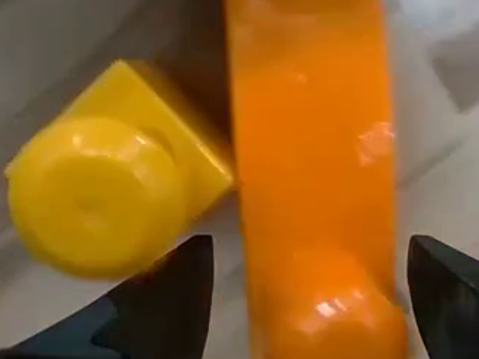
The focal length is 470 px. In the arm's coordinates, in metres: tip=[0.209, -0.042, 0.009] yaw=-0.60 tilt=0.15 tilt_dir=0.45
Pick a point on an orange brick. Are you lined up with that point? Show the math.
Orange brick: at (314, 130)
Going straight down, the gripper lands at: (316, 259)
Error right in the image ≈ -0.003 m
Error up in the image ≈ 0.032 m
Image right, in the arm's axes = (cos(yaw), sin(yaw)) = (cos(-0.60), sin(-0.60)) = (0.825, -0.565)
Image up, in the arm's axes = (-sin(yaw), cos(yaw)) = (0.565, 0.825)
Move = error right * image right + error up * image up = -0.003 * (0.825, -0.565) + 0.032 * (0.565, 0.825) = (0.016, 0.028) m
Target = tip + move = (0.209, -0.042) + (0.016, 0.028) = (0.225, -0.014) m
Distance to move = sqrt(0.016^2 + 0.028^2) = 0.032 m
Lined up (within 0.02 m)? 0.032 >= 0.02, so no
